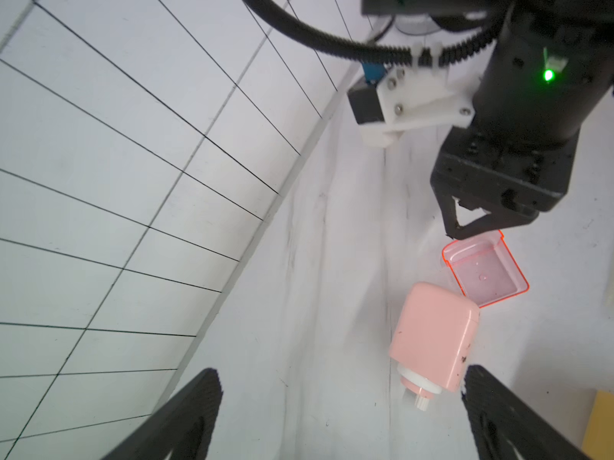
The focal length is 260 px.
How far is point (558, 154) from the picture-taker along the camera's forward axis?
0.12 metres

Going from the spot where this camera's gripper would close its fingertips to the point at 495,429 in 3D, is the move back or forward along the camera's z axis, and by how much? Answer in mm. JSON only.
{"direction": "back", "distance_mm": 24}

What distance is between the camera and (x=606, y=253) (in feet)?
0.63

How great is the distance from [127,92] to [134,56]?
3.2cm

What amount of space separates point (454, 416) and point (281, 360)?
7.37 inches

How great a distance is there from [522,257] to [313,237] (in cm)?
22.6

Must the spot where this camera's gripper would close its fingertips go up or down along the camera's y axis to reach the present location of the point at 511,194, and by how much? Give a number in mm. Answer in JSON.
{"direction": "up", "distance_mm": 69}

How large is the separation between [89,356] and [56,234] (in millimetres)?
164

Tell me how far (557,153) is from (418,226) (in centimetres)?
15.8

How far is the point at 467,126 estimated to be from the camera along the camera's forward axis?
0.458 feet

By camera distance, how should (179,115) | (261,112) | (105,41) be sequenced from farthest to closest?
(261,112)
(179,115)
(105,41)

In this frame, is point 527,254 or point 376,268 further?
point 376,268

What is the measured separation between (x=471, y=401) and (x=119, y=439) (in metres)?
0.52

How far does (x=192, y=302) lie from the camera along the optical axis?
1.339ft

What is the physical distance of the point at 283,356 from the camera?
12.35 inches

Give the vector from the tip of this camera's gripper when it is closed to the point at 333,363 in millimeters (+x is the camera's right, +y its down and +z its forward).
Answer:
(22, 86, 185)

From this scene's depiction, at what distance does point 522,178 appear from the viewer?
12.0cm

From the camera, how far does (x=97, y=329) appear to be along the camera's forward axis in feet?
1.13

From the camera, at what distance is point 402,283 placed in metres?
0.27

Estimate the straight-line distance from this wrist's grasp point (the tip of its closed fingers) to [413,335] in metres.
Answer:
0.11

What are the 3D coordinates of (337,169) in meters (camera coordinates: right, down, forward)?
(0.045, -0.081, 0.364)

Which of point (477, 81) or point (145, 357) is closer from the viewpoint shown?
point (477, 81)

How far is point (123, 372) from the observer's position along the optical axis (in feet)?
1.25

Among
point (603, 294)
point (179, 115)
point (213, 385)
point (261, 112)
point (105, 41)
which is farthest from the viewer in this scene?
point (261, 112)

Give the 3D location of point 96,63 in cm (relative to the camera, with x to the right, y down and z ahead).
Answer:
(-19.3, -14.3, 25.4)

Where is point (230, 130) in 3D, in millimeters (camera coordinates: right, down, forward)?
(-102, -126, 360)

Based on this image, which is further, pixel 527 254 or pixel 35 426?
pixel 35 426
